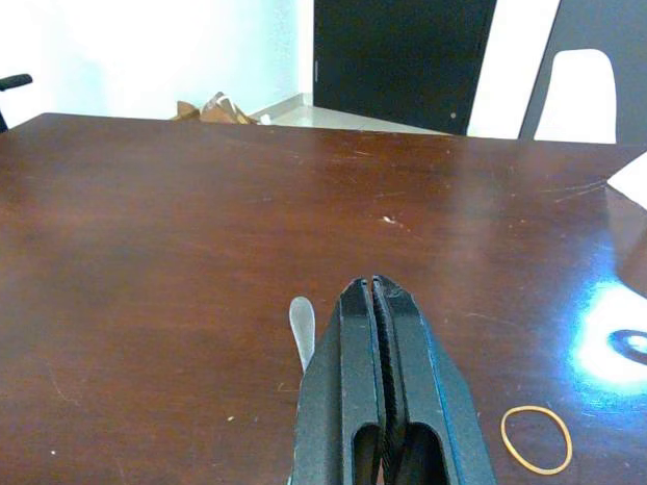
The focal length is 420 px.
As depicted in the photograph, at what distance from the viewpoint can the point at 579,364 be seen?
277 millimetres

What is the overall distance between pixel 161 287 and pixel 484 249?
0.916ft

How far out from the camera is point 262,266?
1.158 feet

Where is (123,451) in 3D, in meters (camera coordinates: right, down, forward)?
(-0.107, 0.111, 0.226)

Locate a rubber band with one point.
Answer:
[536,439]

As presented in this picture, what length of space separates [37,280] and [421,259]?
0.32 m

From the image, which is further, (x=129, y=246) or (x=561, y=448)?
(x=129, y=246)

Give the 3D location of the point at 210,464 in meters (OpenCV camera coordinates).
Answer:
(-0.059, 0.115, 0.220)

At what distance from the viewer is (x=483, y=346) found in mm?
288

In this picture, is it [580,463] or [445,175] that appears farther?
[445,175]

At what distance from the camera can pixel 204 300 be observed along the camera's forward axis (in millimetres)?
319

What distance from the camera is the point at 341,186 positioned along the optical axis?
47.7cm

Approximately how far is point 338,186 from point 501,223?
0.580 ft

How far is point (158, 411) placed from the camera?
245 millimetres

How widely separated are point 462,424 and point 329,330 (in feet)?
0.10

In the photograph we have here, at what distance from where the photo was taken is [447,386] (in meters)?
0.07

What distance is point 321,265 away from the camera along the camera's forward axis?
354 millimetres

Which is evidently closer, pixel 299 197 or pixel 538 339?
pixel 538 339
